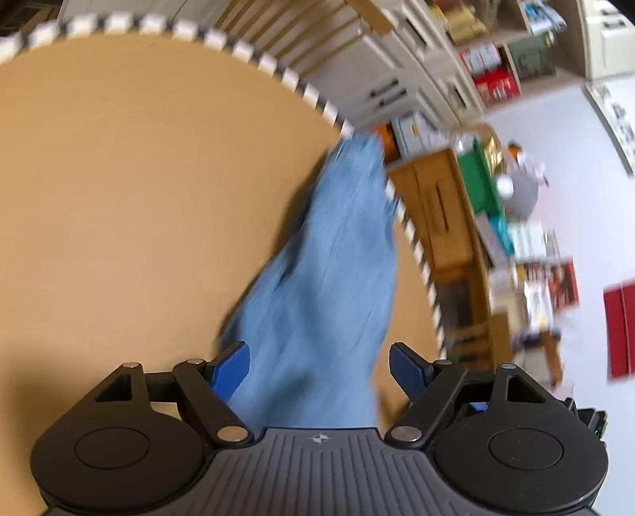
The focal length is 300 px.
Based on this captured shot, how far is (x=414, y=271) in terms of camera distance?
0.539 metres

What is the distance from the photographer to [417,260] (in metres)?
0.562

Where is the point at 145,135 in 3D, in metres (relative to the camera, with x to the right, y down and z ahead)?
(-0.138, -0.108, 0.183)

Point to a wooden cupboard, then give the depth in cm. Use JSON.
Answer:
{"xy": [441, 206], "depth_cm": 89.9}

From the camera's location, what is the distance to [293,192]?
0.310m

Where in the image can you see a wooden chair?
(317, 35)

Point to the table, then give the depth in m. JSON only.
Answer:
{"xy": [139, 206], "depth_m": 0.174}

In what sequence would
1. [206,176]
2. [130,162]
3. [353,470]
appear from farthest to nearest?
[206,176]
[130,162]
[353,470]

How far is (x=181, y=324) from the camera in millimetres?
184

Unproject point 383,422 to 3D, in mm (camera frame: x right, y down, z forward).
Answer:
(81, 201, 361)

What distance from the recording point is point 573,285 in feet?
2.585

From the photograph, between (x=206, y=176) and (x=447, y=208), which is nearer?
(x=206, y=176)

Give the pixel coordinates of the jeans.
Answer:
[333, 278]

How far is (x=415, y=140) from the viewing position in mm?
996

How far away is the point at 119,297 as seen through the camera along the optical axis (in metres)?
0.152

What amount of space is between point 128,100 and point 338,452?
0.266m

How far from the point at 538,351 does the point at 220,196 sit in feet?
3.141

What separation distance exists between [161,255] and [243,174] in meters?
0.117

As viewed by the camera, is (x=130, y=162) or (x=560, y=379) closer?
(x=130, y=162)

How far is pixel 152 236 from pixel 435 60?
125.4cm

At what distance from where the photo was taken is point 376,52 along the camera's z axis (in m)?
0.872
